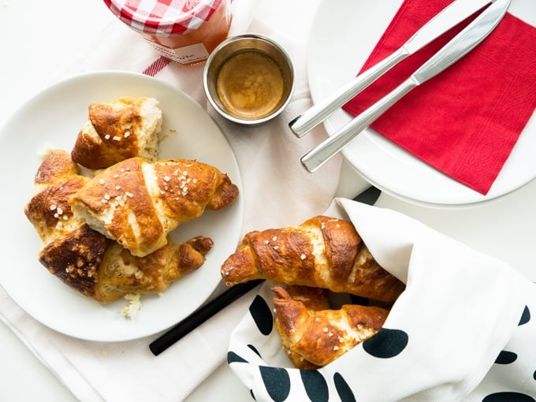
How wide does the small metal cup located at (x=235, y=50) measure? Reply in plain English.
That'd be about 66 mm.
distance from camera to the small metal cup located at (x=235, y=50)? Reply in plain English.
Depth: 543 mm.
